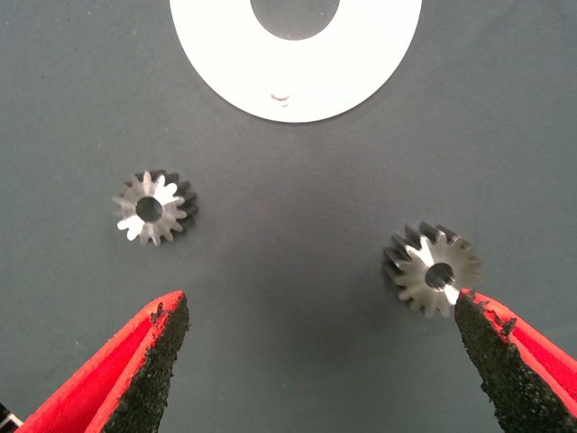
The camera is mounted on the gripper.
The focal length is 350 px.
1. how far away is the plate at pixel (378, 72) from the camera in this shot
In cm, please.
19.7 cm
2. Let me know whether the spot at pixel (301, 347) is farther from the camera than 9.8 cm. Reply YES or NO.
YES
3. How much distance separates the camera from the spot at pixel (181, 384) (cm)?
23.7 cm
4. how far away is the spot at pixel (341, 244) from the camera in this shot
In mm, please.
218 mm
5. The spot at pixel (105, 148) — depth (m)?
0.208 m
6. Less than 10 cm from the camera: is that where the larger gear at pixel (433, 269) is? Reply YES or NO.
NO
